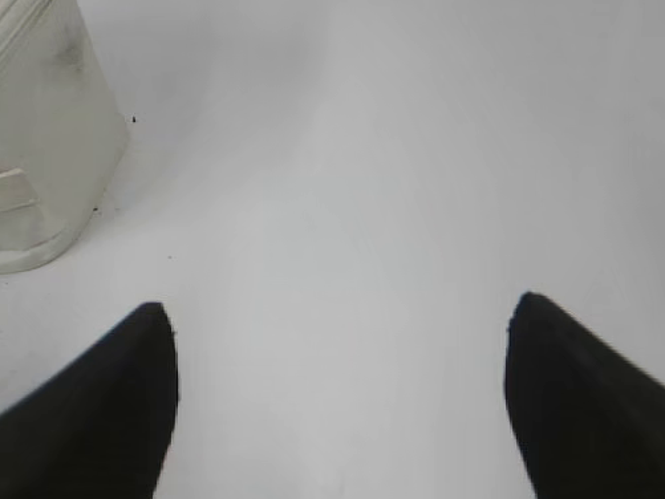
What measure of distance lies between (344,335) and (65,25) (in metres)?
0.21

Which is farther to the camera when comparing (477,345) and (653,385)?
(477,345)

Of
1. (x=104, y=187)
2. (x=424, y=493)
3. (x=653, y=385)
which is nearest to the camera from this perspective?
(x=653, y=385)

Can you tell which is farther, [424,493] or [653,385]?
[424,493]

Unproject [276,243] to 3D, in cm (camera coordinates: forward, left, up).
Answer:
(37.7, 3.2, 0.4)

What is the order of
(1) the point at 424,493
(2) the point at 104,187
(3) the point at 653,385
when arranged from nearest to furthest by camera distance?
(3) the point at 653,385 → (1) the point at 424,493 → (2) the point at 104,187

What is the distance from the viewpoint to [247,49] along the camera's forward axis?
1.516 feet

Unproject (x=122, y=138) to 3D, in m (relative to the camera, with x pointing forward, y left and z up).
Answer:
(0.414, 0.132, 0.070)

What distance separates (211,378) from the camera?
33.8cm

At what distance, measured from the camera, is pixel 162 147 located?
1.378ft

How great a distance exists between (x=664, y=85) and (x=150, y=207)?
339 mm

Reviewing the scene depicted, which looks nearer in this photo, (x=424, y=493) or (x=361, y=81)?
(x=424, y=493)

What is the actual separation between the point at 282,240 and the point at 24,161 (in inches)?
5.45

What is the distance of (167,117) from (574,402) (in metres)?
0.39

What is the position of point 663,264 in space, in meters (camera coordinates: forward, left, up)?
(0.354, -0.180, -0.008)

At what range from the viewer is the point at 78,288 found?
37.2cm

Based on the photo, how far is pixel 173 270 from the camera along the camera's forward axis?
374mm

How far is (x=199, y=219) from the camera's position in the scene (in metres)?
0.39

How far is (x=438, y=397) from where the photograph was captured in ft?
1.06

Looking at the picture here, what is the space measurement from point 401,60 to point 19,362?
0.30m

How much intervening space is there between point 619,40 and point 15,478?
0.47 meters

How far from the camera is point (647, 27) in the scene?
0.45m

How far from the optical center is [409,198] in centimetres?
38.7
